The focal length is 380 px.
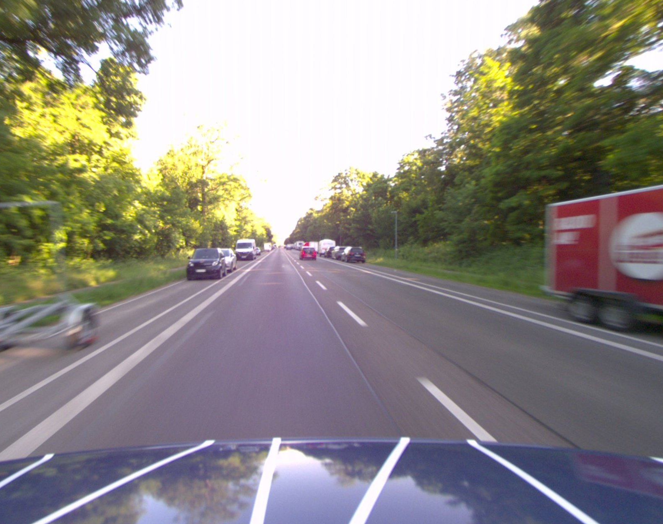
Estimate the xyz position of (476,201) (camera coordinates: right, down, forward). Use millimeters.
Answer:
(9603, -4189, 27696)

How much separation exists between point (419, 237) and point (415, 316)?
122ft

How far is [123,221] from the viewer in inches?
897

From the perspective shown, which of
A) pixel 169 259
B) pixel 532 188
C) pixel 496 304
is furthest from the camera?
pixel 169 259

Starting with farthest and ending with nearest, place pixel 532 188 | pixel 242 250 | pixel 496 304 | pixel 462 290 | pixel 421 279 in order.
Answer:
1. pixel 242 250
2. pixel 532 188
3. pixel 421 279
4. pixel 462 290
5. pixel 496 304

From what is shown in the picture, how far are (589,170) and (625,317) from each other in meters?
17.7

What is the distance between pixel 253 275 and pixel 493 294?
11.4 metres

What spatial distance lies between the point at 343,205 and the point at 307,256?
4172 cm

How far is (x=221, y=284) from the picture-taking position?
16335mm

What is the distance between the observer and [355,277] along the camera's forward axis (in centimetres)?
1950

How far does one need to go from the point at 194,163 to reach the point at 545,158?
43.6 m

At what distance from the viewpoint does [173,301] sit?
449 inches

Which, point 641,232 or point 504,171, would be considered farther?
point 504,171

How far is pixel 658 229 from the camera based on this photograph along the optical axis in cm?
719

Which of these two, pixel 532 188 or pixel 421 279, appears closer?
pixel 421 279

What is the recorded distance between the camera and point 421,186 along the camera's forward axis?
162ft

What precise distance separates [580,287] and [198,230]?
1557 inches

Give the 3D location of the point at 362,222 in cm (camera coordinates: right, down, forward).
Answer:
(387, -563, 5539)

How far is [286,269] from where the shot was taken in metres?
25.0

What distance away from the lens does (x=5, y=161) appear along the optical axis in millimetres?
13953

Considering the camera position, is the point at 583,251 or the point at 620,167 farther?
the point at 620,167

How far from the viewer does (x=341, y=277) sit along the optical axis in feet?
63.4

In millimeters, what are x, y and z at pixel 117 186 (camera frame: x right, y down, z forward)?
(-14848, -5206, 24012)
